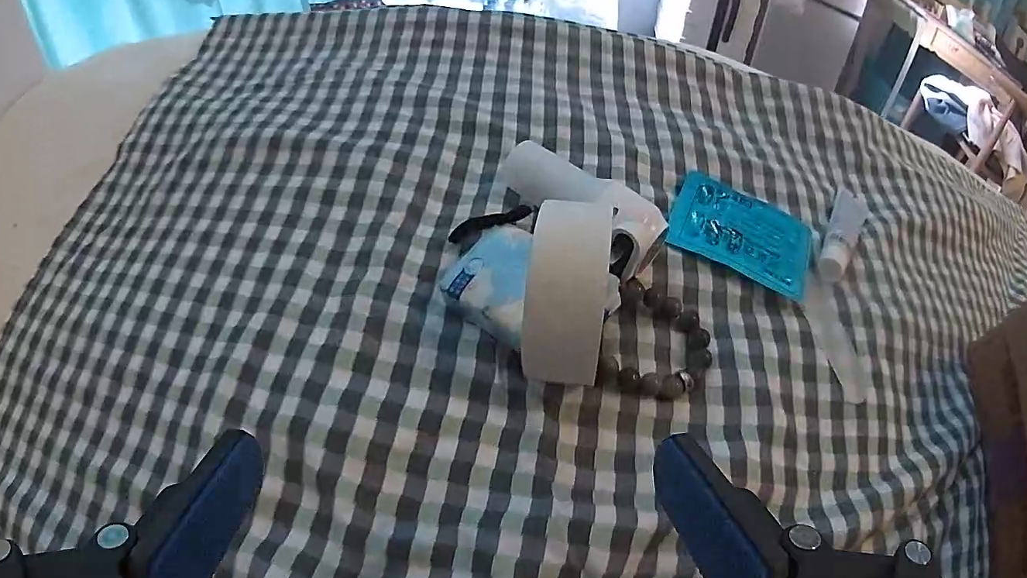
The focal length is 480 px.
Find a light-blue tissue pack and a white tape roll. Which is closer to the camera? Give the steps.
Light-blue tissue pack: pixel (487, 276), depth ≈ 22.2 cm
White tape roll: pixel (569, 300), depth ≈ 17.5 cm
Depths: 17.5 < 22.2
Closer to the camera: white tape roll
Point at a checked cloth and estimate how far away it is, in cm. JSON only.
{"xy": [335, 202], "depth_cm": 27.8}
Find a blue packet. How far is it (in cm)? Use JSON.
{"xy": [739, 234], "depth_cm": 25.0}
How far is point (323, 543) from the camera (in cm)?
17.7
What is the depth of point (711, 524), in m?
0.076
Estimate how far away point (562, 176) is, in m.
0.248
